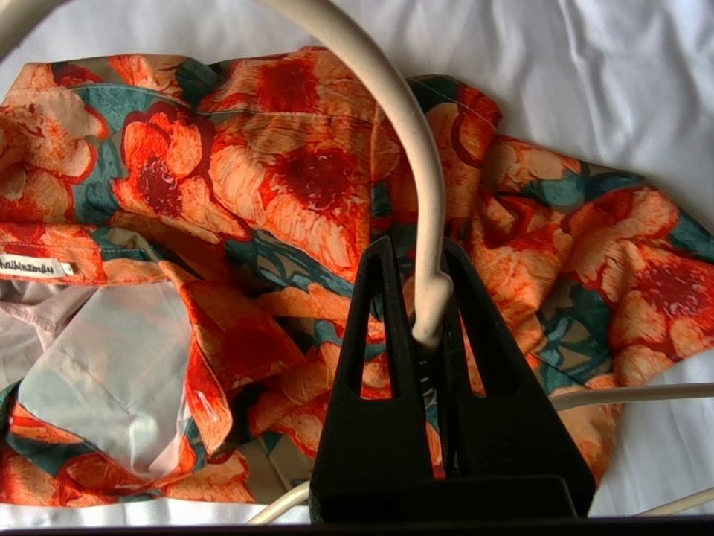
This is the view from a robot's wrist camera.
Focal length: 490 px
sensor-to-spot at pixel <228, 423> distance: 291 millimetres.
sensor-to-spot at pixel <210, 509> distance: 337 millimetres.
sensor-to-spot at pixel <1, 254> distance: 319 millimetres.
